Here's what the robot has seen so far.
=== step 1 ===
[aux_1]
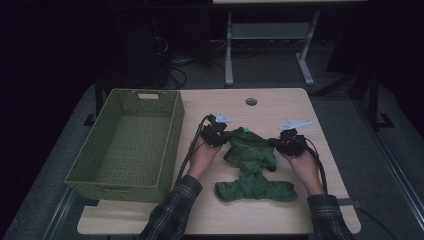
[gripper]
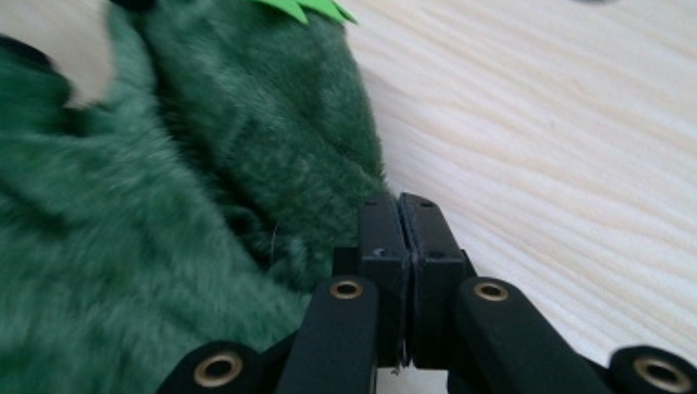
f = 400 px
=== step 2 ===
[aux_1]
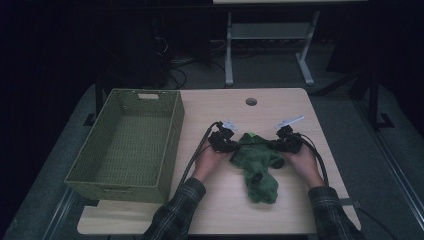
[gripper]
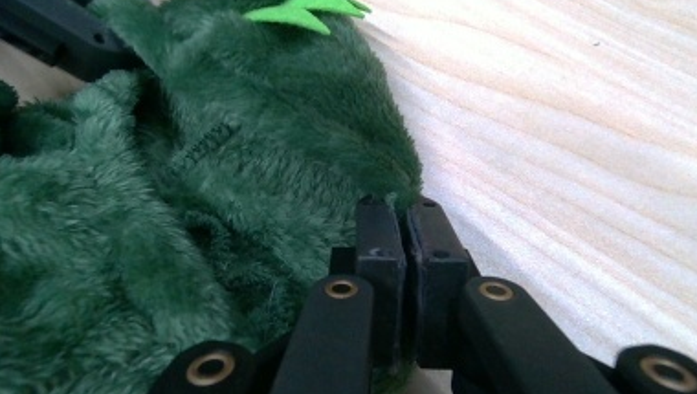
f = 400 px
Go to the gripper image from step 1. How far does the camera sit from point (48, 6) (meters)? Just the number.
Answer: 0.239
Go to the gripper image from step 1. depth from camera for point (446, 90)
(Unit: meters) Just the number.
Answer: 0.201
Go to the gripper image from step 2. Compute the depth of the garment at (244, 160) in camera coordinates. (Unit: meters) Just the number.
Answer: 0.091
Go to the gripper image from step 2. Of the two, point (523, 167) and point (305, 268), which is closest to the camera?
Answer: point (305, 268)
